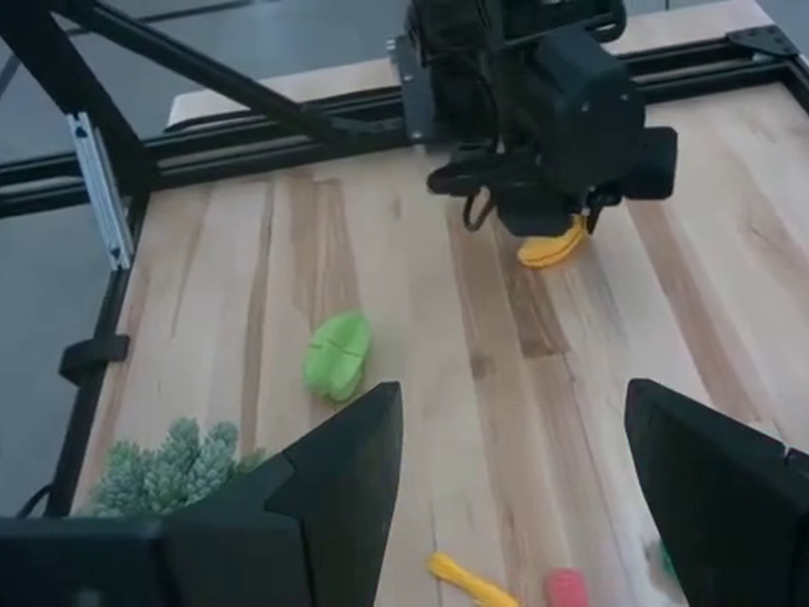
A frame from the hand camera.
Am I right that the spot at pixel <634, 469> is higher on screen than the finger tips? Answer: No.
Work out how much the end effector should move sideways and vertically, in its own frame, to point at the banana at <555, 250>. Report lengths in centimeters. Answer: Move the gripper 7.0 cm to the right and 7.0 cm down.
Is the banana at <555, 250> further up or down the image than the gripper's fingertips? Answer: In the image, the banana at <555, 250> appears further up.
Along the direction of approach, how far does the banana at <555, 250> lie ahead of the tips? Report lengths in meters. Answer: Still 0.386 m.
